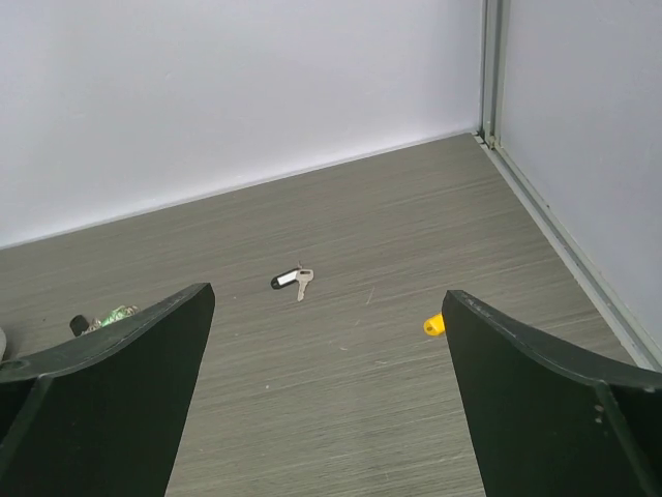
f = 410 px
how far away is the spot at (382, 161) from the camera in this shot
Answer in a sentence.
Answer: The camera sees the spot at (382, 161) at a depth of 70.2 cm.
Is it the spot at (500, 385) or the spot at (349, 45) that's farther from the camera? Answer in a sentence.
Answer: Of the spot at (500, 385) and the spot at (349, 45), the one with the larger depth is the spot at (349, 45).
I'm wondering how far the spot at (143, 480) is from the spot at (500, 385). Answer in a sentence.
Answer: The segment joining the spot at (500, 385) and the spot at (143, 480) has a length of 9.1 cm.
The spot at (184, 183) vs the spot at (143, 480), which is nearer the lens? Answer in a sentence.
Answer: Of the spot at (184, 183) and the spot at (143, 480), nearest the camera position is the spot at (143, 480).
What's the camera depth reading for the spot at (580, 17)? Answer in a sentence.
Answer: The depth of the spot at (580, 17) is 42.5 cm.
